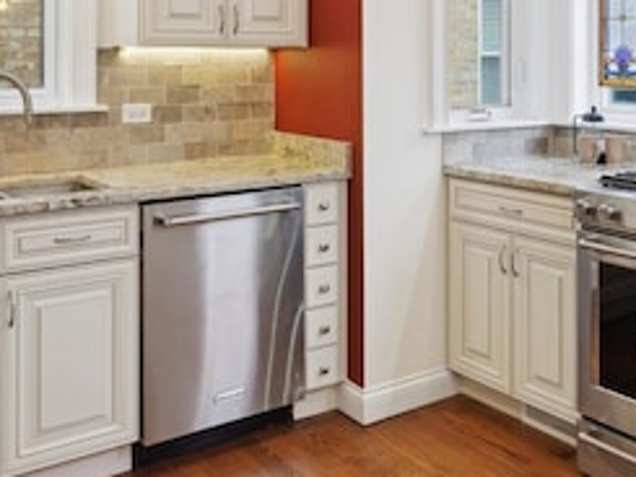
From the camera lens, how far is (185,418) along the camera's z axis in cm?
336

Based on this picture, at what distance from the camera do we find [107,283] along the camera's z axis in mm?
3137

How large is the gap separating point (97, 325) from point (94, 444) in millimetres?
391

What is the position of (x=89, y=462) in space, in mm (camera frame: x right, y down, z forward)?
(-750, 734, 3252)

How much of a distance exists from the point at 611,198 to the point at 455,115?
3.60 ft

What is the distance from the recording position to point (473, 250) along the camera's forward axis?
3.70m

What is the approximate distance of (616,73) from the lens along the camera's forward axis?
13.0 ft

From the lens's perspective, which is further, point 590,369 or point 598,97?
point 598,97

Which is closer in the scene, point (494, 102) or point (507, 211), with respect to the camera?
point (507, 211)

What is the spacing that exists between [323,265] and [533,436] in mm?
1014

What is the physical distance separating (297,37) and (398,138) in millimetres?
594

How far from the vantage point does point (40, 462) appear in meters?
3.09

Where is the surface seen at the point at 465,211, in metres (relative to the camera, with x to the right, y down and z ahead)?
(0.60, -0.11, 3.72)

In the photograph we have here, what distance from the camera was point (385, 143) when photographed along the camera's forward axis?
11.7ft

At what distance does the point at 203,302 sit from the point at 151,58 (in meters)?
1.07

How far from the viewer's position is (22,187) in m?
3.34

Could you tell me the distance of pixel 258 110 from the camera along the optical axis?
4.05 metres

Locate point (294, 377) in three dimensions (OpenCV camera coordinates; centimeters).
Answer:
(-8, 52, 361)

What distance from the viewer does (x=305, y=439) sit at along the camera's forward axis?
3.55 meters

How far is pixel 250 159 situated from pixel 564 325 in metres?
1.47

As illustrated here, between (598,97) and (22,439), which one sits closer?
(22,439)
